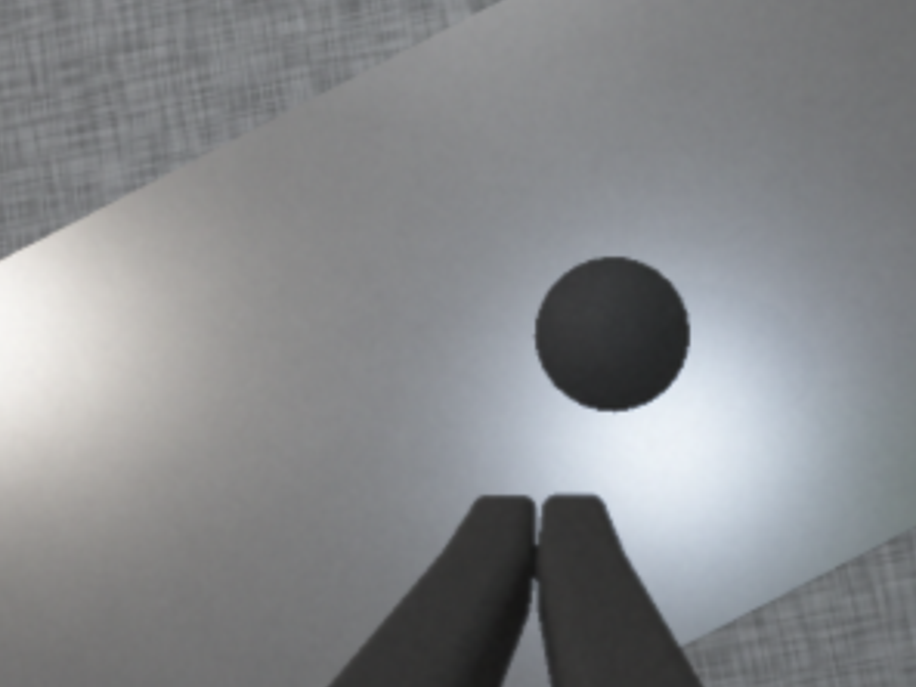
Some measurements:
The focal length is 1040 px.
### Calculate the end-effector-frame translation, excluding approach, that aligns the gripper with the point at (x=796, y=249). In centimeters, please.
9.0cm right, 1.6cm up

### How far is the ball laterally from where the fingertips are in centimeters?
1.5cm right

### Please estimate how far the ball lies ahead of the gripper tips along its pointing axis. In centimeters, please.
Approx. 21.5cm

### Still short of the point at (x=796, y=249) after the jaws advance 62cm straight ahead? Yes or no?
No

